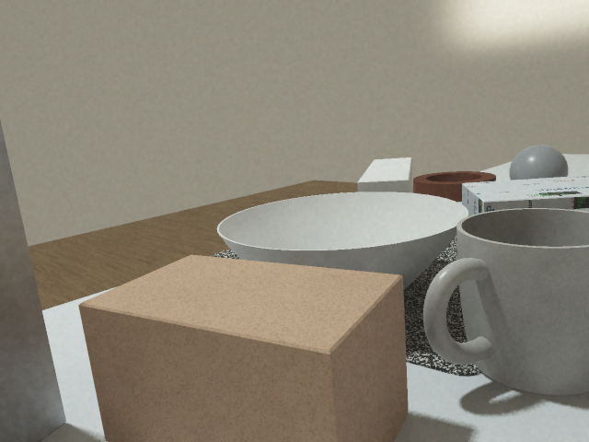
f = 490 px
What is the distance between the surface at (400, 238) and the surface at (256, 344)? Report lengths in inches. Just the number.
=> 10
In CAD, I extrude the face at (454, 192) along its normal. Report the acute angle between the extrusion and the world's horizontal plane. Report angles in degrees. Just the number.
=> 0
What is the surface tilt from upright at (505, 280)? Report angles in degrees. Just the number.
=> 1
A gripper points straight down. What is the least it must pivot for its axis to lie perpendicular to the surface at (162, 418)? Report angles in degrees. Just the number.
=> 90
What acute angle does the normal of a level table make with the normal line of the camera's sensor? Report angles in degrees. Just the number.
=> 77
